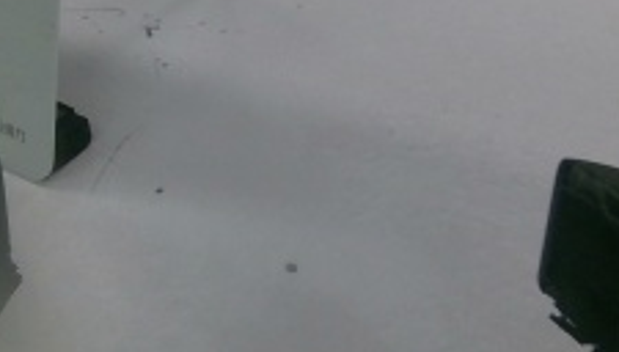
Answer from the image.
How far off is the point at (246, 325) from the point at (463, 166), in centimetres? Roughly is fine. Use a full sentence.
A straight line from the point at (463, 166) to the point at (246, 325) would be 9 cm long.

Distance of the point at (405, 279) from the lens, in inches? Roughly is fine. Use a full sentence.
The distance from the camera to the point at (405, 279) is 6 in.

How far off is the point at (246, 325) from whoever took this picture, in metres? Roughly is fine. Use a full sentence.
Measured from the camera, the point at (246, 325) is 0.15 m away.

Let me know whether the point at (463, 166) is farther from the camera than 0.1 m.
Yes

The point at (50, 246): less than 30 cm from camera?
Yes

